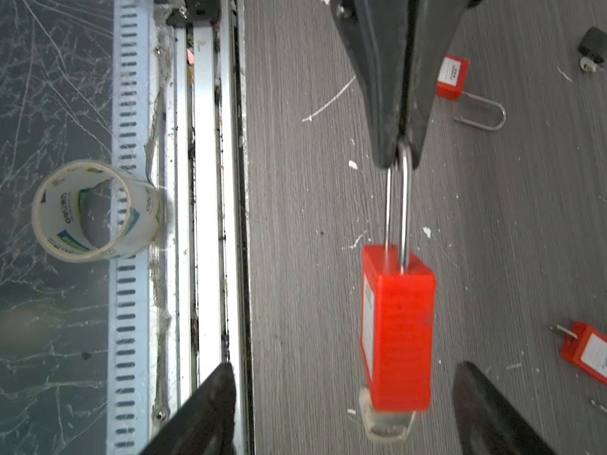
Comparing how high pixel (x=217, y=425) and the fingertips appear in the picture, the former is lower.
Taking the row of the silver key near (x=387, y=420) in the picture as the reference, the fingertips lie above it.
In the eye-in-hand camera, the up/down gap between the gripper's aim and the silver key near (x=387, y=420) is 31 mm down.
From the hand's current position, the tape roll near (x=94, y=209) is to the left.
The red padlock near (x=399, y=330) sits 23 mm from the gripper's fingertips.
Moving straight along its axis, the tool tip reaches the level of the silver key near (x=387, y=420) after 6 mm.
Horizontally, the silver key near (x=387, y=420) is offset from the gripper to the right.
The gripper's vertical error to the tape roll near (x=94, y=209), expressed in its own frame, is 81 mm down.
